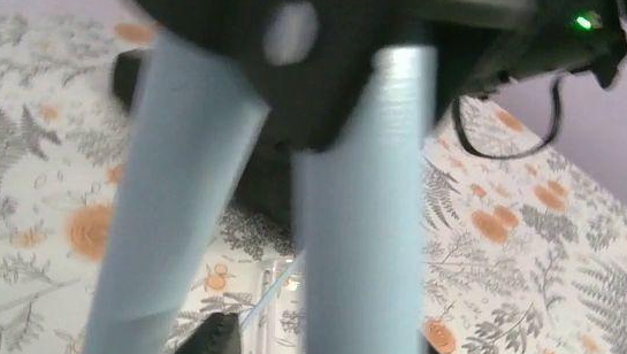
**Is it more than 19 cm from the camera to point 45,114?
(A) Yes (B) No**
A

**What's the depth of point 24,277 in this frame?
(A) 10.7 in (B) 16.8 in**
A

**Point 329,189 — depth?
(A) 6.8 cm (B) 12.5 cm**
A

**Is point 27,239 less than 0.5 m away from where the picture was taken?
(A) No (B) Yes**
B

